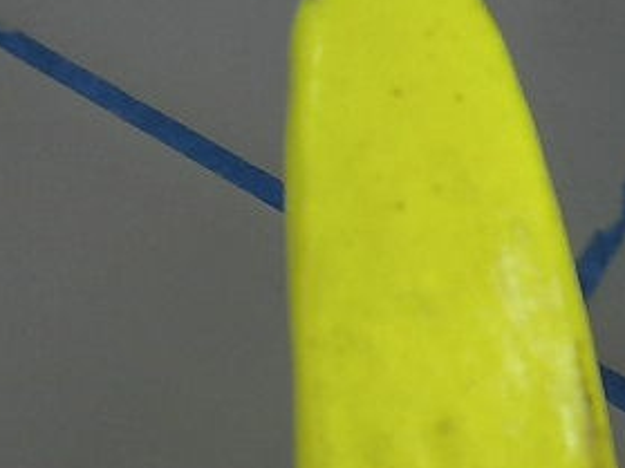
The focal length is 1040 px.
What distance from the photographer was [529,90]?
376 mm

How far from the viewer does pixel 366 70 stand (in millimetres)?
146

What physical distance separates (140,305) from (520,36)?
0.174 metres

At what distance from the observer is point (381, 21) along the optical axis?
0.491 feet

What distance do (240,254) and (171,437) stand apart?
2.85 inches

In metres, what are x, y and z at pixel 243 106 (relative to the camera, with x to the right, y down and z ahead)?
(-0.026, -0.049, 0.410)

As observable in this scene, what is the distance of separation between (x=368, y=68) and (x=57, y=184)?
300mm

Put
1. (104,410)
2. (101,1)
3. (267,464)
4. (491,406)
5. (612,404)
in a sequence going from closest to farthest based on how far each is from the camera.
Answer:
(491,406) → (612,404) → (267,464) → (104,410) → (101,1)

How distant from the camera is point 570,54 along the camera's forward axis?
0.374 m

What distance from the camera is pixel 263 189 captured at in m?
0.397

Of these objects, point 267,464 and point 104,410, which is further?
point 104,410

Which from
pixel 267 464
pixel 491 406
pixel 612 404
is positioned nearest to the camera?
pixel 491 406

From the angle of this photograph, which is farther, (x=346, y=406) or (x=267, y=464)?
(x=267, y=464)

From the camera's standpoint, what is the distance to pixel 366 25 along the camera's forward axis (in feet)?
0.493

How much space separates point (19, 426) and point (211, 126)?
13.6 centimetres

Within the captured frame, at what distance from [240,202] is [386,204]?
266 mm

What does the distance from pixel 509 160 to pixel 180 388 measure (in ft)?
0.866

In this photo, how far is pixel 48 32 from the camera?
449mm

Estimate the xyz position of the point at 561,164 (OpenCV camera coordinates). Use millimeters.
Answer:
(88, -25, 365)

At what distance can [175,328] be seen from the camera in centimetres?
39.1

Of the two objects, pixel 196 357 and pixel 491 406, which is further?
pixel 196 357

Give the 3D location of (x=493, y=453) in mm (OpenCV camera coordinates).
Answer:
(22, 26, 120)

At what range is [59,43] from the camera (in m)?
0.446
